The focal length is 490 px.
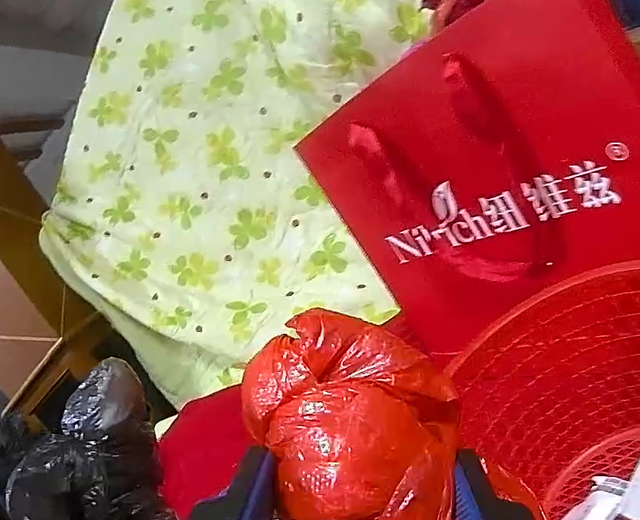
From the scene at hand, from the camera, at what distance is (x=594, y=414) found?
31.6 cm

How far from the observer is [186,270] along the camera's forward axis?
4.222 ft

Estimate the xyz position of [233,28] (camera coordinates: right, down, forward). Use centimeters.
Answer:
(-23.0, -61.1, 116.6)

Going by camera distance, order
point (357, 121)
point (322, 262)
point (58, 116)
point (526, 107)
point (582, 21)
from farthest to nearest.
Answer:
point (58, 116)
point (322, 262)
point (357, 121)
point (526, 107)
point (582, 21)

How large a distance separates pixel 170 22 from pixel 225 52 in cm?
20.4

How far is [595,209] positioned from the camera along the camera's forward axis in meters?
0.324

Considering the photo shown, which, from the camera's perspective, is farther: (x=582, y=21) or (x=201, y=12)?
(x=201, y=12)

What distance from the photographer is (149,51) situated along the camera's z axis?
4.012ft

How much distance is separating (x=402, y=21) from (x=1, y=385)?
1510 millimetres

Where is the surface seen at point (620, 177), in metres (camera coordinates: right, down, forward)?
(0.208, -0.065, 0.295)

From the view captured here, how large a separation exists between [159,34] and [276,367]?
4.386 ft

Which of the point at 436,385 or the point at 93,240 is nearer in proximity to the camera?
the point at 436,385

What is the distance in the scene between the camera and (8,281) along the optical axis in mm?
1206

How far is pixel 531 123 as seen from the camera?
0.323 m

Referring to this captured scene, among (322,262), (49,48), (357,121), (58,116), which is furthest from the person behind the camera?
(58,116)

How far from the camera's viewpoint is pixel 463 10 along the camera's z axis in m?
0.431

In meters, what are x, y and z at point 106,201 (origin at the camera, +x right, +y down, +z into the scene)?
(-0.625, -0.184, 1.335)

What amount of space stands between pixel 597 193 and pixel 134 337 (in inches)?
52.38

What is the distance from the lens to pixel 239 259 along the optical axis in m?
1.260

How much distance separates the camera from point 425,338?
0.561m

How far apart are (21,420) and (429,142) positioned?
1.402 m

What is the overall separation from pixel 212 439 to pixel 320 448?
35.25 inches

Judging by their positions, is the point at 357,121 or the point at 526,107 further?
the point at 357,121
